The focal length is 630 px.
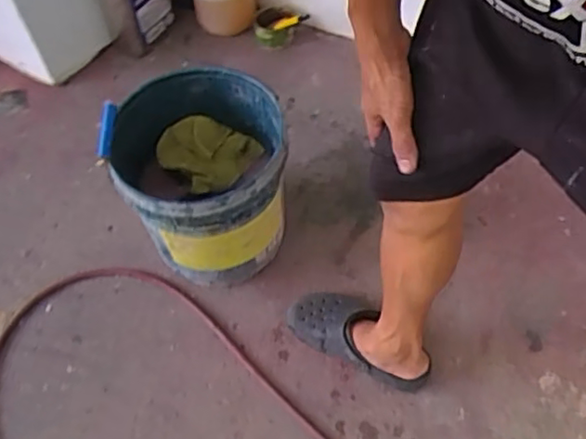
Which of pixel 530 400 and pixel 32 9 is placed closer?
pixel 530 400

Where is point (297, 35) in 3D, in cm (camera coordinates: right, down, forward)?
(1.2, -48.7, 165.9)

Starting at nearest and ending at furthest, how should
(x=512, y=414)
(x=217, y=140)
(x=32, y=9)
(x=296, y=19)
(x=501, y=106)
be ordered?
(x=501, y=106) < (x=512, y=414) < (x=217, y=140) < (x=32, y=9) < (x=296, y=19)

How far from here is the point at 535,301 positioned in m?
1.218

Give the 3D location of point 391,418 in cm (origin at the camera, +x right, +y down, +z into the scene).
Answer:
(17.0, 34.5, 110.0)

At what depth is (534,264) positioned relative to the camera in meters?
1.263

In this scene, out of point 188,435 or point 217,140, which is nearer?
point 188,435

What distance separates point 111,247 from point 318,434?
0.596 metres

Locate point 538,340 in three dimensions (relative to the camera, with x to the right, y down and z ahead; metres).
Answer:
(0.447, 0.221, 1.170)

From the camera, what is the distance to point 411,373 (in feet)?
3.541

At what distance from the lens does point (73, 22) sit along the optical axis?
1.593 metres

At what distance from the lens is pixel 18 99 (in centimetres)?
166.8

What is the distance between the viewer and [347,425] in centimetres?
109.6

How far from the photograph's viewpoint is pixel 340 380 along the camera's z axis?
44.78 inches

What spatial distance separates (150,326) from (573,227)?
0.866 metres

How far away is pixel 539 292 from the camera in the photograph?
1.229m

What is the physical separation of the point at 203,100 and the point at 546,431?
33.49 inches

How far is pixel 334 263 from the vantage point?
128.2 cm

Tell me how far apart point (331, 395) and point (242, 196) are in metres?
0.399

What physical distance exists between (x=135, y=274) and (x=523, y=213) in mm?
817

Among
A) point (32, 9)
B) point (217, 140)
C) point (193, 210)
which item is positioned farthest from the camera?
point (32, 9)

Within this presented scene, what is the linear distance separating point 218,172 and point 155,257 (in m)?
0.249

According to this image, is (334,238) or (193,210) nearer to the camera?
(193,210)
